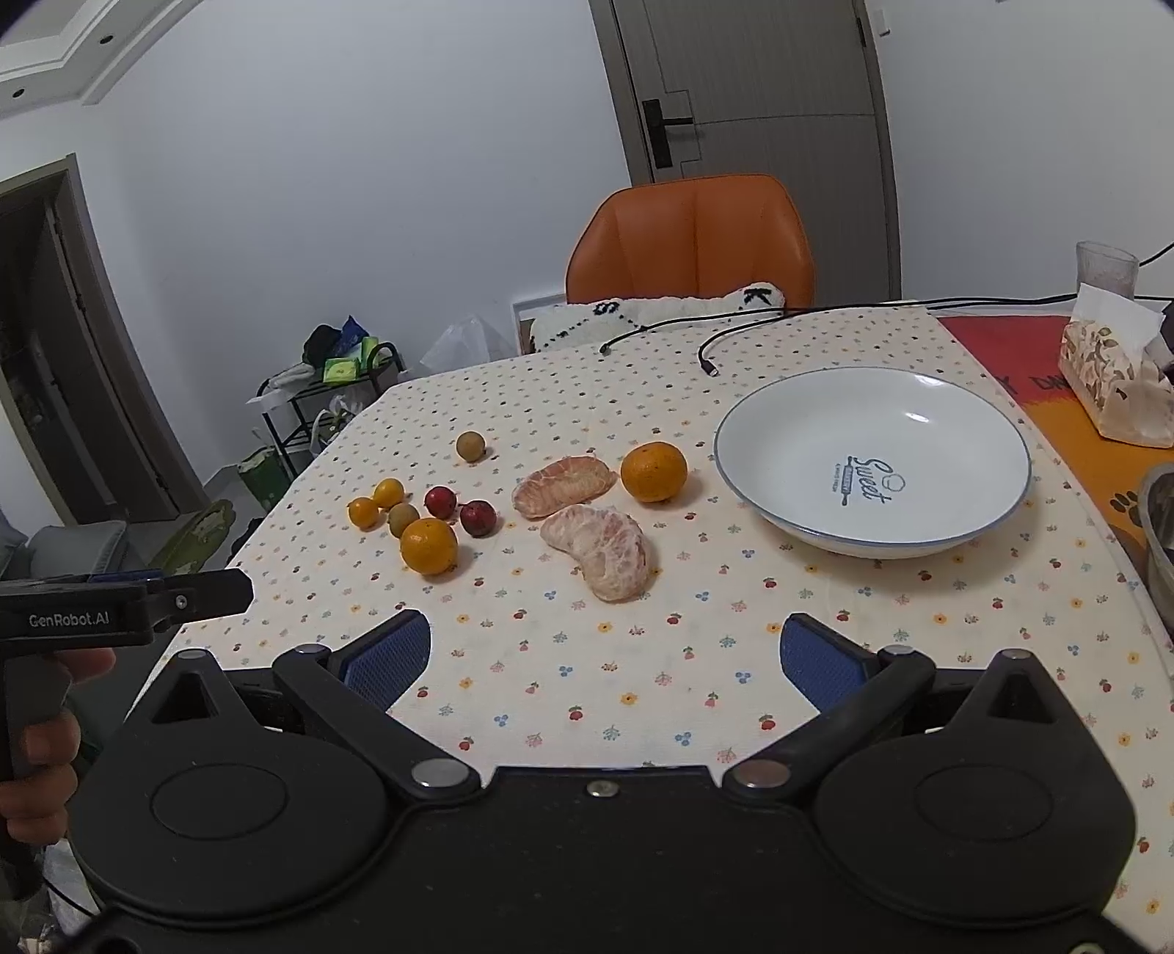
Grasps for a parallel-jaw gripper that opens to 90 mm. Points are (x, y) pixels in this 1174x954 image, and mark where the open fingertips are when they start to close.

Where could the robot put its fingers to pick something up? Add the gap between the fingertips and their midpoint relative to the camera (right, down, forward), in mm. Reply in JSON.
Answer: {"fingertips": [[401, 564], [468, 553]], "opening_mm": 52, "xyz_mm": [-114, 50, 357]}

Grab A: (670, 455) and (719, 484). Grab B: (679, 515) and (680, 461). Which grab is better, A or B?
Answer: B

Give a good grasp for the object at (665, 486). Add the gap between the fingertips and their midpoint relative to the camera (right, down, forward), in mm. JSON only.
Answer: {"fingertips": [[611, 491], [701, 487]], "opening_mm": 62, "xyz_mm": [35, 3, 369]}

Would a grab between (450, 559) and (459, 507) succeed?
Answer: No

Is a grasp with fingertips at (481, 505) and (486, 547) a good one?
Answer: Yes

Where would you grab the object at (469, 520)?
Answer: [[454, 531], [508, 516]]

